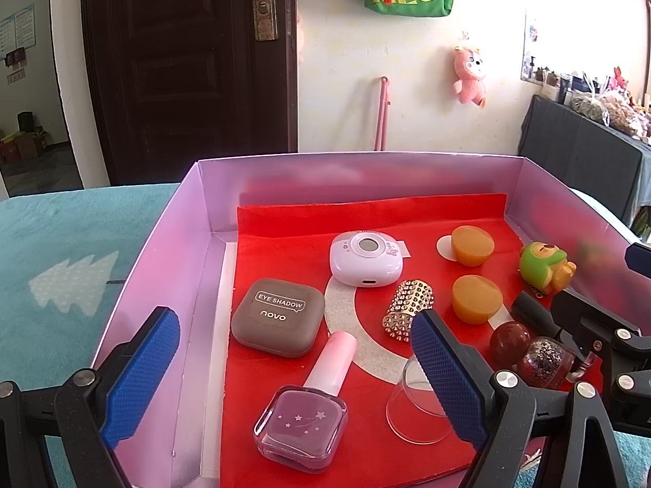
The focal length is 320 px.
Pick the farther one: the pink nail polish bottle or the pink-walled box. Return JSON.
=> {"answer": "pink-walled box"}
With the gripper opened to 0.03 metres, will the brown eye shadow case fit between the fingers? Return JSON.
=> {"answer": false}
